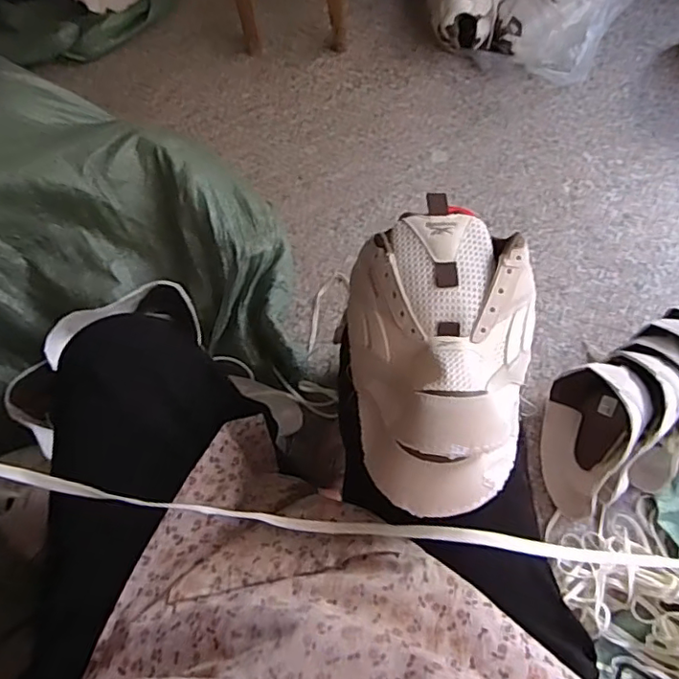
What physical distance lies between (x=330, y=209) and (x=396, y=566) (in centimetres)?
75.2

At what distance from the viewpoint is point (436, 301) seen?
1.266 ft

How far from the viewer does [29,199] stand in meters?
0.763

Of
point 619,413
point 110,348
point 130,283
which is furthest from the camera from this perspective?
point 130,283

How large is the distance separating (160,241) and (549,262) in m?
0.635

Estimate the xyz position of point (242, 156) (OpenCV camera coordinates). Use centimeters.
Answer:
(-18.6, -35.5, 106.6)

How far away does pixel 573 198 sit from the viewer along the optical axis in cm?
98.8

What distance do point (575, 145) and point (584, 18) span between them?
24.8 cm

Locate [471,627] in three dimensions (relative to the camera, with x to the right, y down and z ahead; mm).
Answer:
(78, 168, 335)

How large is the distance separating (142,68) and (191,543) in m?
1.075

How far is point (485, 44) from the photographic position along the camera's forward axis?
110.1 centimetres

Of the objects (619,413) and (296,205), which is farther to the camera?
(296,205)

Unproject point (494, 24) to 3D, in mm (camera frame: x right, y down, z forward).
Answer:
(317, -645, 1080)

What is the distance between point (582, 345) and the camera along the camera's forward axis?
2.861 feet

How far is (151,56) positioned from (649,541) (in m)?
1.280

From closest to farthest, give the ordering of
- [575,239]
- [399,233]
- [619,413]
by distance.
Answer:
[399,233] < [619,413] < [575,239]

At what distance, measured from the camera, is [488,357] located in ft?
1.265

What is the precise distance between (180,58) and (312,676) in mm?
1214

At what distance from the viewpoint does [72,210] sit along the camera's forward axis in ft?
2.588

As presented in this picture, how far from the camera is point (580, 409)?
808 millimetres

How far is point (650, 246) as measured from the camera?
0.938 meters

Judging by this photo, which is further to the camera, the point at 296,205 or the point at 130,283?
the point at 296,205
